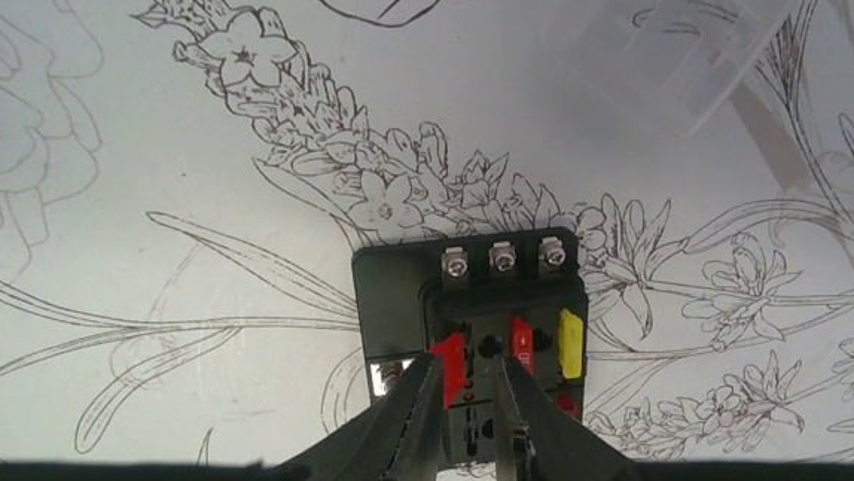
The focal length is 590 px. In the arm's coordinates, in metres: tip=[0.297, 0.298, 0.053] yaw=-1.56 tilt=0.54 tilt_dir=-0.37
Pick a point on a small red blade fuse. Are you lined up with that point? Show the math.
Small red blade fuse: at (522, 335)
Spot straight below the gripper: (438, 327)
Error right in the picture: about 0.025 m
Error up in the picture: about -0.004 m
Picture right, in the arm's axes = (cos(yaw), sin(yaw)) = (cos(-1.56), sin(-1.56)) = (0.011, -1.000)
Picture up, in the arm's axes = (-sin(yaw), cos(yaw)) = (1.000, 0.011)
Move = error right * picture right + error up * picture up = 0.025 * (0.011, -1.000) + (-0.004) * (1.000, 0.011) = (-0.004, -0.025) m
Goal = tip + move = (0.297, 0.298) + (-0.004, -0.025) = (0.293, 0.273) m
Length of the move = sqrt((-0.004)^2 + (-0.025)^2) = 0.025 m
Lined up (within 0.02 m)? 0.025 >= 0.02, so no
